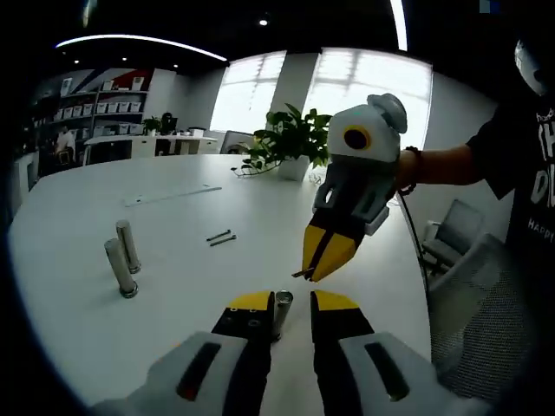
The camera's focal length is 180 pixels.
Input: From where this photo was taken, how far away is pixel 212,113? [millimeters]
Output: approximately 3692 mm
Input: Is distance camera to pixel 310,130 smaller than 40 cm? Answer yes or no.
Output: no
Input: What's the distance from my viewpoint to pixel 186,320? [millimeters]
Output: approximately 138 mm
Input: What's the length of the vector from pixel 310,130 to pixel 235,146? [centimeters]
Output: approximately 141.8 cm
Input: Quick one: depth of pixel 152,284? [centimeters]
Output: approximately 15.9 cm
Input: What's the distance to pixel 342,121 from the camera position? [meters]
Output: approximately 0.152 m
